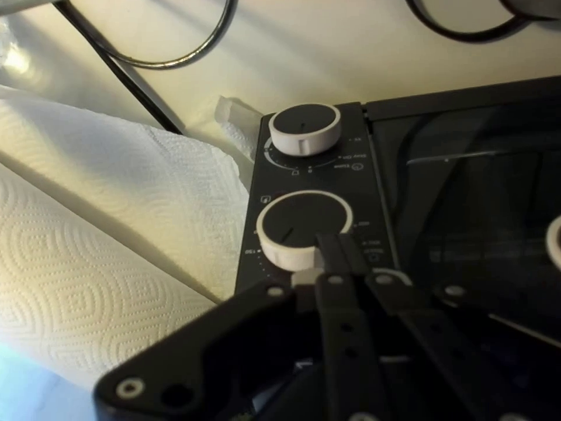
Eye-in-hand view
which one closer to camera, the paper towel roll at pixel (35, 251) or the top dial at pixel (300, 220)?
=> the top dial
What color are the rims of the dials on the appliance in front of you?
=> The rims of the dials are white.
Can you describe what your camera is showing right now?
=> I see a black appliance, which looks like a toaster oven, with round black dials that have white rims, and my dark gripper is in front of it. White patterned paper towels are on the left. Behind them is a pale surface with dark cables.
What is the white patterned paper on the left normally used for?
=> Wiping up spills and drying things.
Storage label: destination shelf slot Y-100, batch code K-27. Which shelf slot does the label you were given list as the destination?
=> The destination is shelf slot Y-100.
